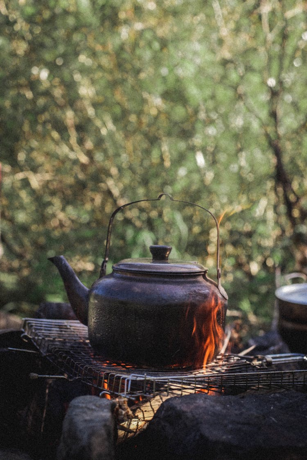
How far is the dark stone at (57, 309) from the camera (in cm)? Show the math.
Edge pixels: (33, 315), (76, 317)
True size ≈ 6.9 cm
Size in pixels = √((76 − 33)² + (317 − 315)²) = 43 px
Focal length ≈ 910 px
Distance from the camera = focal length × true size / size in pixels = 910 × 6.9 / 43 = 146.0 cm
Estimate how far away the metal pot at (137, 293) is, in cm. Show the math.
Edge pixels: (47, 259), (219, 259)
True size ≈ 22.5 cm
Size in pixels = 219 − 47 = 172 px
Distance from the camera = focal length × true size / size in pixels = 910 × 22.5 / 172 = 119.0 cm
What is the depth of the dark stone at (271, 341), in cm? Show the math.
Edge pixels: (248, 354), (289, 350)
True size ≈ 6.7 cm
Size in pixels = √((289 − 248)² + (354 − 350)²) = 41 px
Distance from the camera = focal length × true size / size in pixels = 910 × 6.7 / 41 = 148.7 cm
